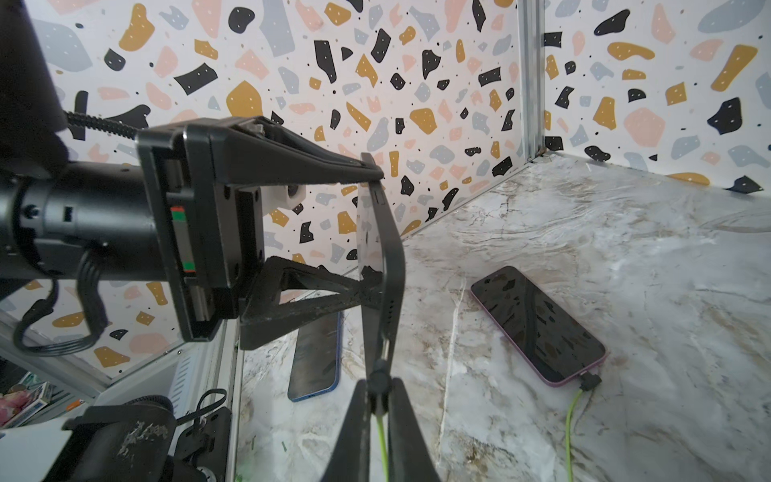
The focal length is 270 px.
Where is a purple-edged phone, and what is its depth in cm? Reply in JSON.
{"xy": [539, 326], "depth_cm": 30.9}
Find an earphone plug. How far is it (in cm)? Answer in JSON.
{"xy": [589, 380], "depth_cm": 25.7}
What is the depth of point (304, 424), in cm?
32.6
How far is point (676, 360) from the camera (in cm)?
25.0
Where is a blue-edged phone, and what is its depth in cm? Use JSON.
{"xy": [314, 358], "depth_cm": 38.4}
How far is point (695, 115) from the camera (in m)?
0.386
